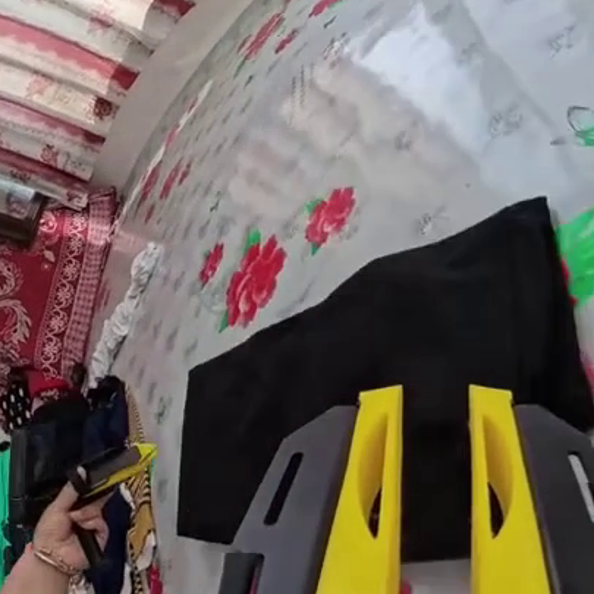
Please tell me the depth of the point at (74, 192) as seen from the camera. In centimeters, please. Approximately 220 cm
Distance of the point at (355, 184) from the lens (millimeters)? Approximately 516 mm
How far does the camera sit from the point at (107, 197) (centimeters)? Approximately 233 cm
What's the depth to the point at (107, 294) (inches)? Approximately 73 in
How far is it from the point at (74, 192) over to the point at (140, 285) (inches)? Approximately 53 in
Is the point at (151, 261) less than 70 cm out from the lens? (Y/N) N
